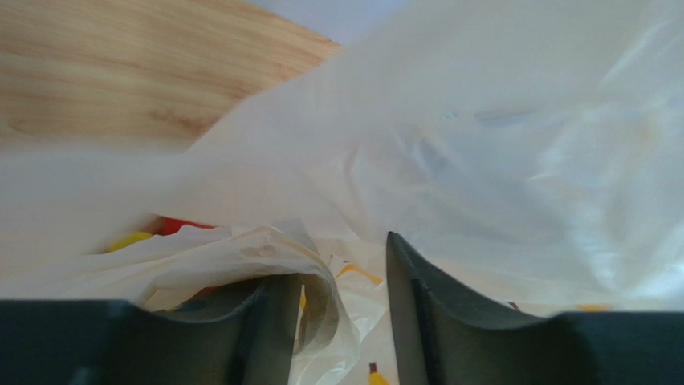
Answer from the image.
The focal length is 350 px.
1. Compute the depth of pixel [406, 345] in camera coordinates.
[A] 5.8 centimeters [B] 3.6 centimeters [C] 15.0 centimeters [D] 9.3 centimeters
[D]
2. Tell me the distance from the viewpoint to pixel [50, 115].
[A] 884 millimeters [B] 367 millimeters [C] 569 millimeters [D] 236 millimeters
[D]
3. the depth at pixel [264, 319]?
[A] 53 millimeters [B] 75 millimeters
[B]
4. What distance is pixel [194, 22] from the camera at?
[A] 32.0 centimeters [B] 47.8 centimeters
[A]
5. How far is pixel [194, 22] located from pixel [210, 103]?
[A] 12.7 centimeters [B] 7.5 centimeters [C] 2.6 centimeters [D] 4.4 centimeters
[B]
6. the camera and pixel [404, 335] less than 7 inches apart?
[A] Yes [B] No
[A]
